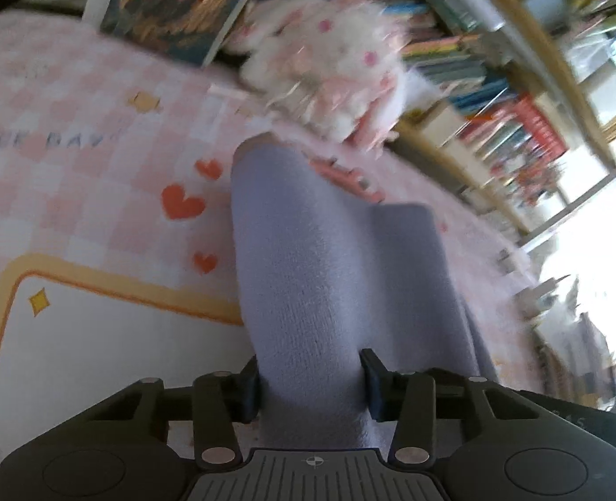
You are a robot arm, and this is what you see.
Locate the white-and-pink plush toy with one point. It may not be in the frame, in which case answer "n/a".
x=329, y=80

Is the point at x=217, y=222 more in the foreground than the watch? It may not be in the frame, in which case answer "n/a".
n/a

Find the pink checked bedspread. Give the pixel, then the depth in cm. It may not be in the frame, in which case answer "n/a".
x=72, y=186, 18.2 cm

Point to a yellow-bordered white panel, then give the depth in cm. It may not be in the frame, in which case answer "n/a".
x=108, y=337, 15.0 cm

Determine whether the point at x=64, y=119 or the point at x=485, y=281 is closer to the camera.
point at x=64, y=119

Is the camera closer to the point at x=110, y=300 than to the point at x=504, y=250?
yes

